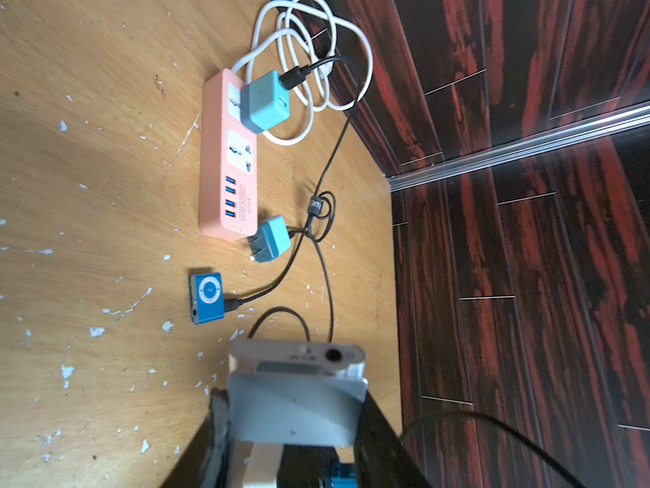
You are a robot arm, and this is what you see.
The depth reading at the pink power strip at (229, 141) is 26.6 cm.
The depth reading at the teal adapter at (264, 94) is 26.8 cm.
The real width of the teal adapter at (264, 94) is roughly 5.3 cm.
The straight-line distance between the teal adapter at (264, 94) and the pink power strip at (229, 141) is 5.6 cm.
